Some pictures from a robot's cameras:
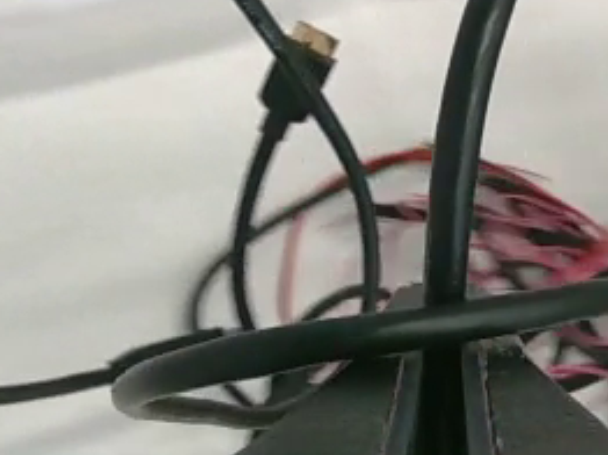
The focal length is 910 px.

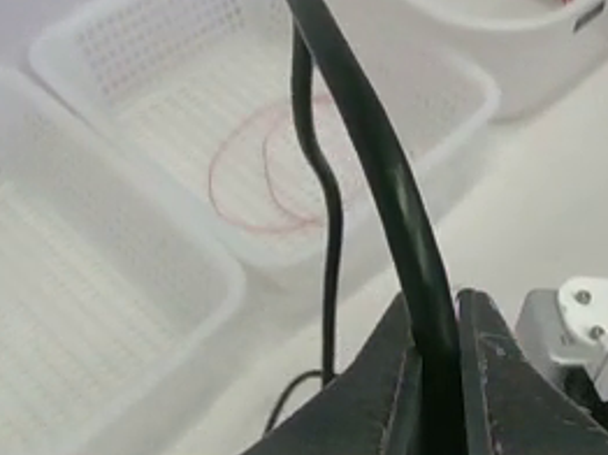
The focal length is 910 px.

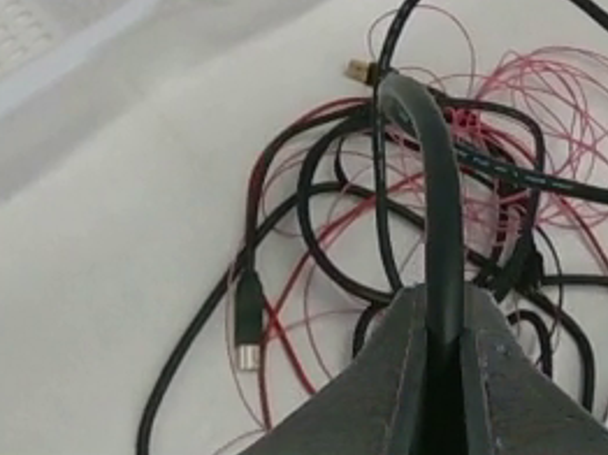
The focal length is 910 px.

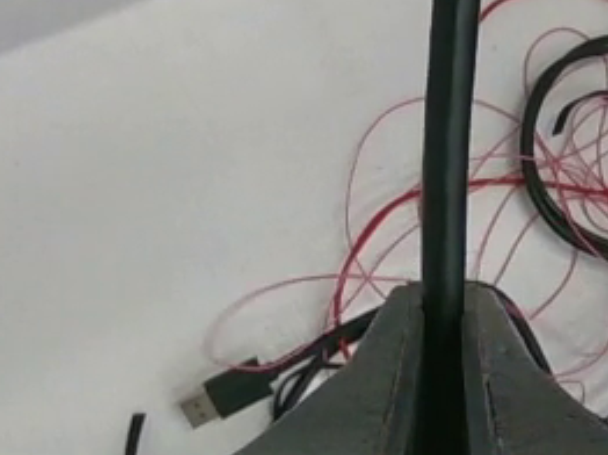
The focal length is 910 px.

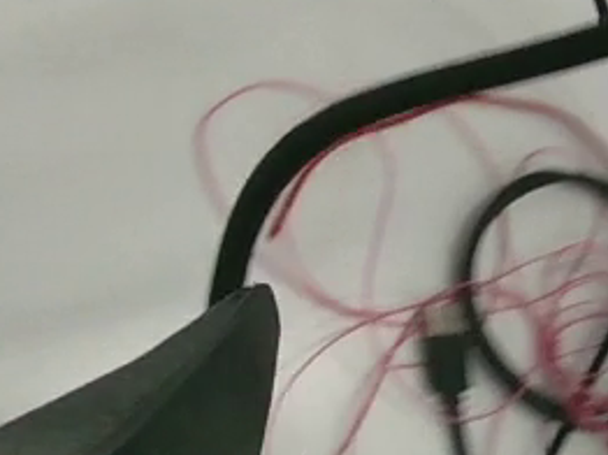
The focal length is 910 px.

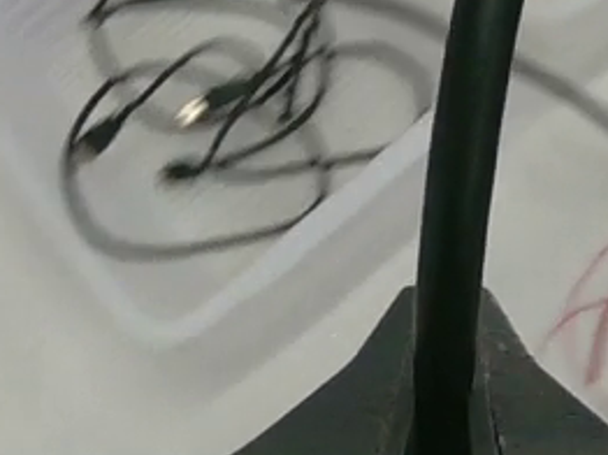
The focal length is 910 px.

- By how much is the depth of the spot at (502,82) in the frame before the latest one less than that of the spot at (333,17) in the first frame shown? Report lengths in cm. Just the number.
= 9.2
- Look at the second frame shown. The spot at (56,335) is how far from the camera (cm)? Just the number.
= 75.8
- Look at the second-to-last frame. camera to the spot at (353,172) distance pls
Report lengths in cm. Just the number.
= 43.3
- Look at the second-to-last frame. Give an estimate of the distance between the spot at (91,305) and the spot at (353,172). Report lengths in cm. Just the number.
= 13.2
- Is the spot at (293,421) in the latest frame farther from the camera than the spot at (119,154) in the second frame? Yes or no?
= no
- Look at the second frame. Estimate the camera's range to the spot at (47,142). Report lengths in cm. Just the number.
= 79.2
